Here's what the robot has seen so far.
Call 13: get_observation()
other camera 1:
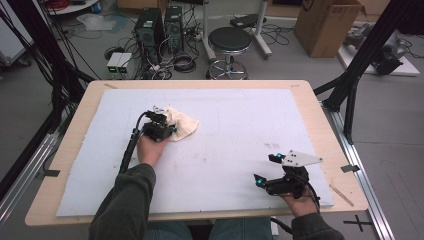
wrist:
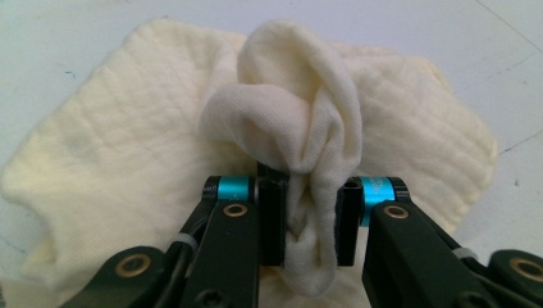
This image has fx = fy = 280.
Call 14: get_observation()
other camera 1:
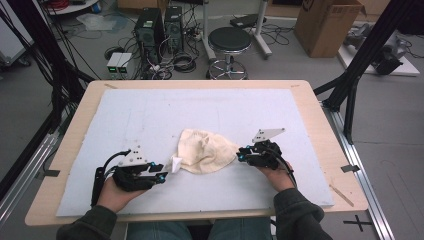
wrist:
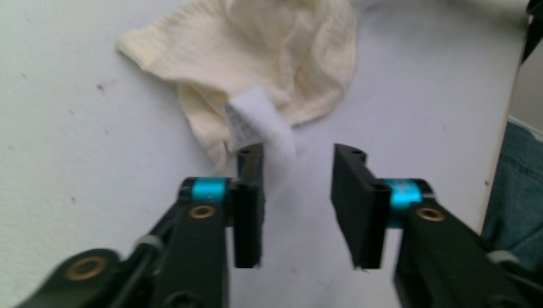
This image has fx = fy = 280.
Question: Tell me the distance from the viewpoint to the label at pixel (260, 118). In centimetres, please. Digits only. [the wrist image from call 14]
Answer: 15.2

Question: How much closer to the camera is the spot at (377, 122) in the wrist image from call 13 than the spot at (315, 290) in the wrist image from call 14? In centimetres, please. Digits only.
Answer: 4.6

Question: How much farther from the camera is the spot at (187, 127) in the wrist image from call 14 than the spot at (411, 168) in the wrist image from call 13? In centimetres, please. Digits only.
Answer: 9.3

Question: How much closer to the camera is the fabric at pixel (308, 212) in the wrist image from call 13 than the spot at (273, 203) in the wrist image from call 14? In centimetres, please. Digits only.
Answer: 7.9

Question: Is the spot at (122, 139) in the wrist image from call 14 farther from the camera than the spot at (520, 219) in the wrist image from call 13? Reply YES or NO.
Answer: YES.

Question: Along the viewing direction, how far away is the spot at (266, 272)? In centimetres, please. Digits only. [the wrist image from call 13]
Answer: 8.5

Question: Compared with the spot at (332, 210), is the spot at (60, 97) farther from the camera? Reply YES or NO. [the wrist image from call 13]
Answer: YES.

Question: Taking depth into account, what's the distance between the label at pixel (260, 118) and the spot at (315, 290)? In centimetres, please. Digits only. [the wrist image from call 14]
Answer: 9.3

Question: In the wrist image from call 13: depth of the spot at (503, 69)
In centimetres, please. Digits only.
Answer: 15.6

